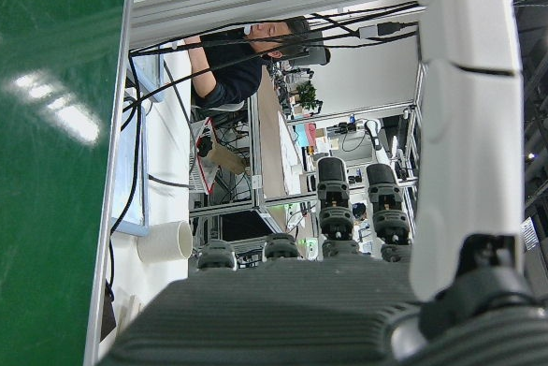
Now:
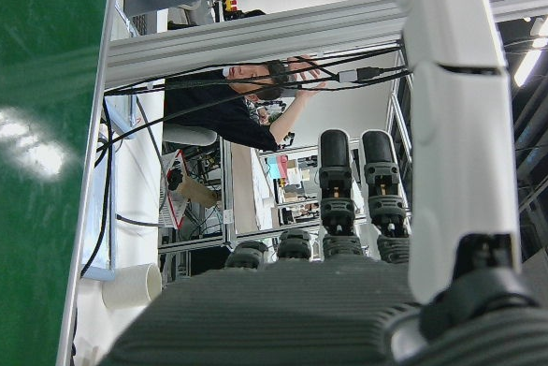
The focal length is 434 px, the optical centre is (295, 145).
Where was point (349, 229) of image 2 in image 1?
moved
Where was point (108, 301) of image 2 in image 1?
[142, 255]
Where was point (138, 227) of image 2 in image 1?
[170, 188]
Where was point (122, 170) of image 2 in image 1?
[153, 133]
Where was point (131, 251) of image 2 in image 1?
[163, 209]
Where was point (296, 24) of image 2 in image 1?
out of view
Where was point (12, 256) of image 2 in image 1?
[50, 189]
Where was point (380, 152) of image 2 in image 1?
moved
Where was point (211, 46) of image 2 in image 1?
[233, 4]
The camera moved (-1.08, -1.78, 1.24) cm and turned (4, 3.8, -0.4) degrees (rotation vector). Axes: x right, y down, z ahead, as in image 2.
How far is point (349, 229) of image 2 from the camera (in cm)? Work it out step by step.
In image 1: it moved, so can't triangulate
Depth by eye ≈ 23.9 cm
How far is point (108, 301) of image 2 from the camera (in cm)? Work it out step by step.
In image 1: (142, 255)
Lens distortion: small
Without the rotation = (142, 255) rotated by (-4, -3.8, 0.4) degrees = (104, 290)
Shift in y = 290 − 301 = -11 px
Pixels from centre = 290 − 145 = 145 px
Depth = (focal length × move down − pixels from centre × move ahead) ÷ shift = (434 × (-1.78) − 145 × 1.24) ÷ (-11) = (-772.52 − 179.8) ÷ (-11) = -952.32 ÷ (-11) = 86.6 cm
